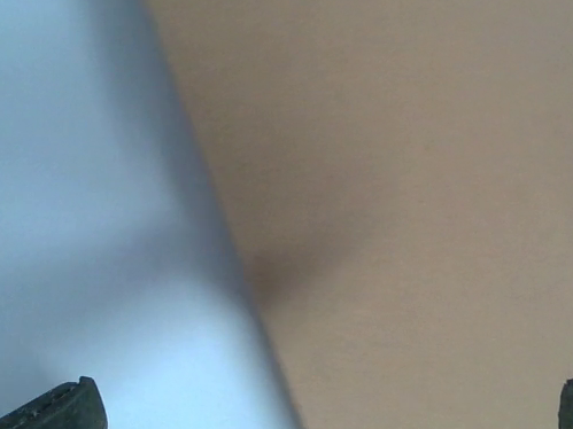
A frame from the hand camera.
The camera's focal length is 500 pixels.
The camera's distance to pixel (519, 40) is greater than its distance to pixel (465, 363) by 0.040 m.
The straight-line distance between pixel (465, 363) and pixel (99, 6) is 0.157 m.
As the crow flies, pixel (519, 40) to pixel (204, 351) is 0.185 m.
